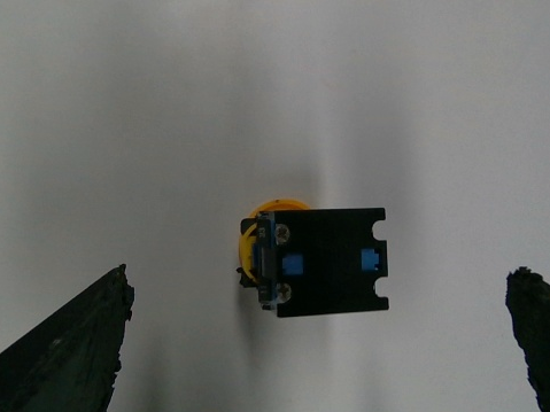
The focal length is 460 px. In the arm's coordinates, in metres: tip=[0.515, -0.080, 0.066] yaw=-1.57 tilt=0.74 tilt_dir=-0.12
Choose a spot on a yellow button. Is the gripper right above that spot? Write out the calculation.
Yellow button: at (328, 261)
Where the gripper would land: (297, 287)
Error right in the picture ≈ 0.008 m
Error up in the picture ≈ 0.007 m
Picture right, in the arm's axes = (cos(yaw), sin(yaw)) = (cos(-1.57), sin(-1.57)) = (0.001, -1.000)
Picture up, in the arm's axes = (-sin(yaw), cos(yaw)) = (1.000, 0.001)
Move = error right * picture right + error up * picture up = 0.008 * (0.001, -1.000) + 0.007 * (1.000, 0.001) = (0.007, -0.008) m
Goal = tip + move = (0.515, -0.080) + (0.007, -0.008) = (0.522, -0.088) m
Length of the move = sqrt(0.007^2 + (-0.008)^2) = 0.011 m
Lined up (within 0.02 m)? 0.011 < 0.02, so yes
